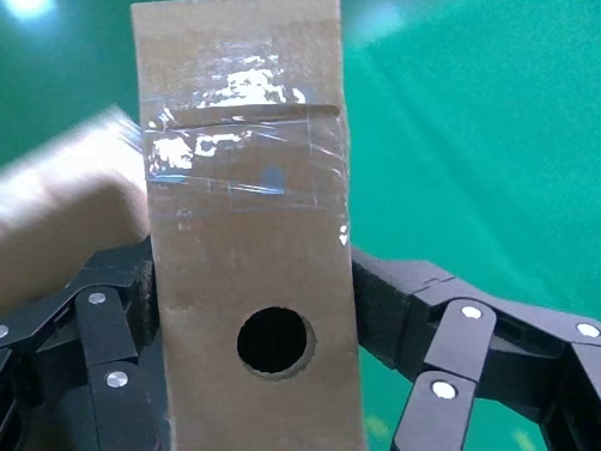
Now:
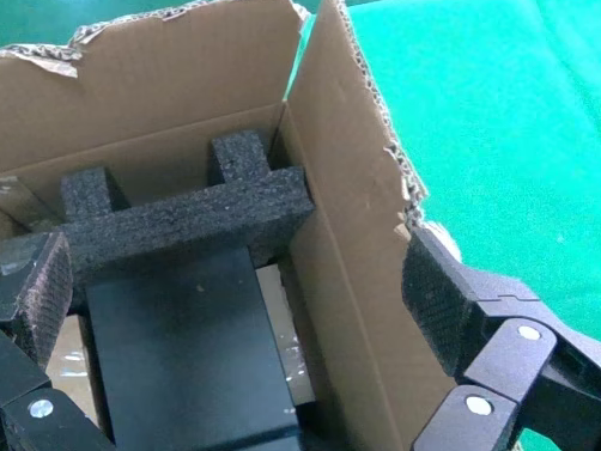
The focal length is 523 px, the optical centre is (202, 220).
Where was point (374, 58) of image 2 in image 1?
hidden
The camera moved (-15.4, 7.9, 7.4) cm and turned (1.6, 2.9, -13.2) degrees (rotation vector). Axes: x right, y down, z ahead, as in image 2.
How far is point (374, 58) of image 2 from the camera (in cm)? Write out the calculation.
Same point in image 1: hidden, so can't triangulate
Estimated depth ≈ 49.2 cm
